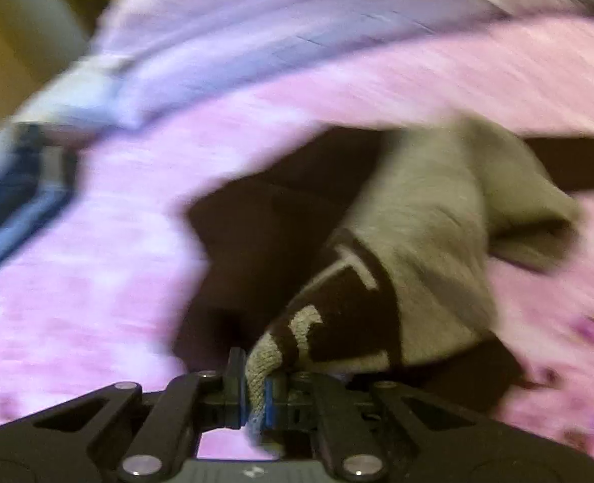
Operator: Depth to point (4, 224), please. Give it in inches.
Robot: around 21.2 inches
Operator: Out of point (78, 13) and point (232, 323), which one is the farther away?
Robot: point (78, 13)
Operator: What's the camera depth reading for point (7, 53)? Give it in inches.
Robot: around 64.8 inches
